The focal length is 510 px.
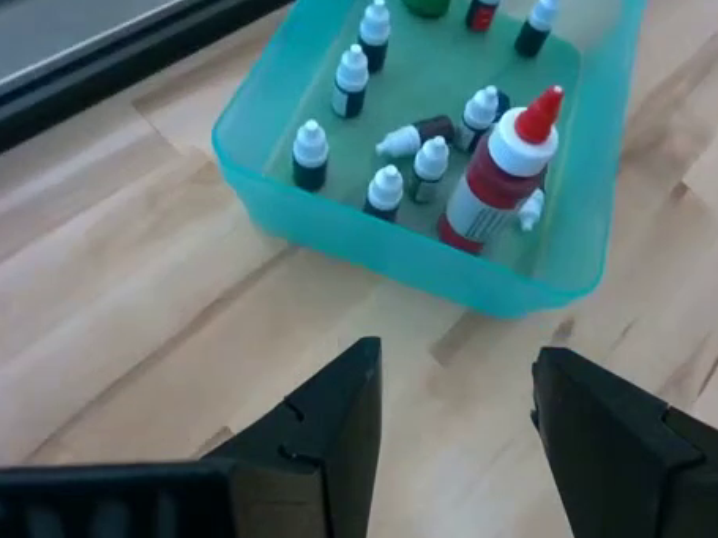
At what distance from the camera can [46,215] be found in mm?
278

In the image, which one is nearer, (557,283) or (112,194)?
(557,283)

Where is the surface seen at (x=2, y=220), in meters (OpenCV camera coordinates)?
(-0.177, -0.024, 0.275)

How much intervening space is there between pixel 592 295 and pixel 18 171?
1.062ft

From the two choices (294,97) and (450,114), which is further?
(450,114)

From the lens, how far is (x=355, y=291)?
0.279m

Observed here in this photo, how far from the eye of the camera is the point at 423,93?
33.7 centimetres

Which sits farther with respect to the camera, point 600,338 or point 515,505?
point 600,338

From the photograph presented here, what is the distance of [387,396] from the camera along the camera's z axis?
0.259 meters

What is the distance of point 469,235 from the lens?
269mm

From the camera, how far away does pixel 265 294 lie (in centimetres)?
27.4

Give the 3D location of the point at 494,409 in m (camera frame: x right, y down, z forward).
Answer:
(0.071, 0.074, 0.261)

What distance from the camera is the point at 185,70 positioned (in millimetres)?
323

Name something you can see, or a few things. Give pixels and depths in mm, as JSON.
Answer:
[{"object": "taller red bottle", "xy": [491, 186], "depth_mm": 229}]

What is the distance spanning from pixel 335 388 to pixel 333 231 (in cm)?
17.3

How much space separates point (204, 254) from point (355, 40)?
17.9 centimetres

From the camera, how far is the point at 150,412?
246 mm

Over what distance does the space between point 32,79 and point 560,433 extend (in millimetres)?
312
